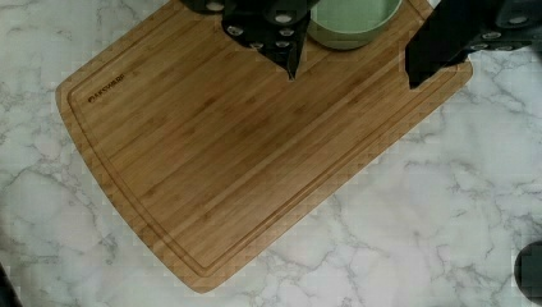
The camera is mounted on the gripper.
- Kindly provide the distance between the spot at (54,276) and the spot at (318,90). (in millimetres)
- about 358 mm
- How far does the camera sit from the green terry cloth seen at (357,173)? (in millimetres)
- no green terry cloth in view
